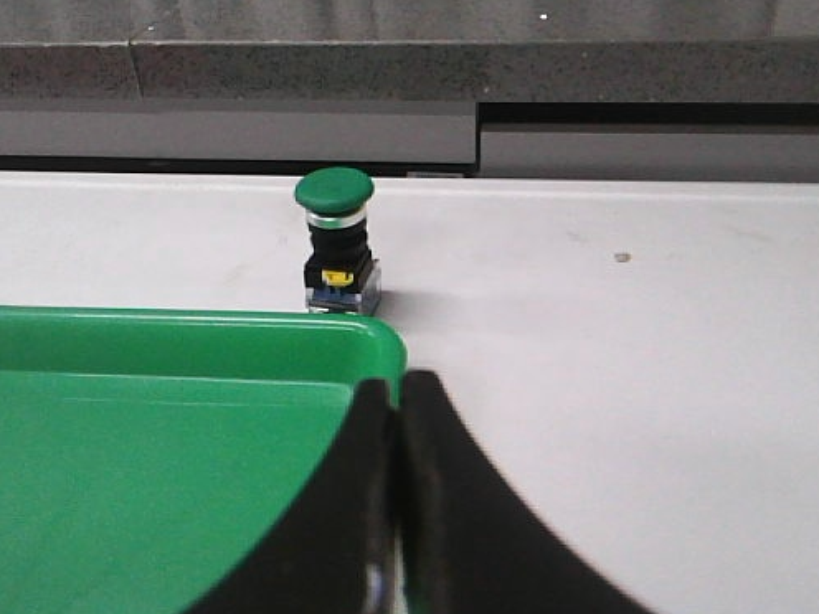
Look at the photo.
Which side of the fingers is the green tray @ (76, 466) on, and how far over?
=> left: 13.5 centimetres
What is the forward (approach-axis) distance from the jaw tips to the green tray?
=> 18.4 centimetres
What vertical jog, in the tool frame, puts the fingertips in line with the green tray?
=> down: 14.7 centimetres
